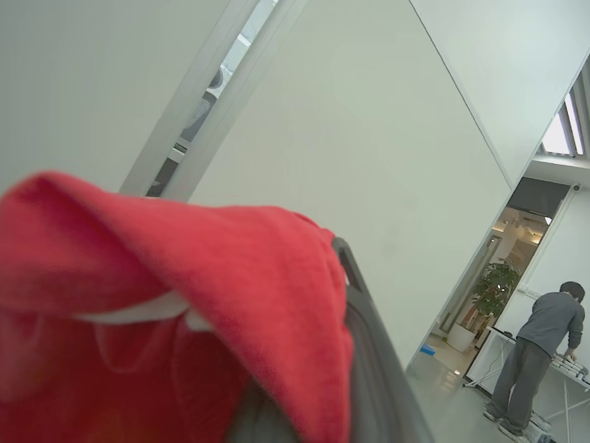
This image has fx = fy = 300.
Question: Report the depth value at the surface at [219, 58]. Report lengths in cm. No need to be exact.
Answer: 43 centimeters

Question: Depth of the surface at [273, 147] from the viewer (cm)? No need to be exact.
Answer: 52 centimeters

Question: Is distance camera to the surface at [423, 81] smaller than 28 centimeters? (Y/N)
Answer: N

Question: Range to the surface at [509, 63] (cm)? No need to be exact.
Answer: 73 centimeters

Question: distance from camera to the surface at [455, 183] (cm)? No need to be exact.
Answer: 80 centimeters

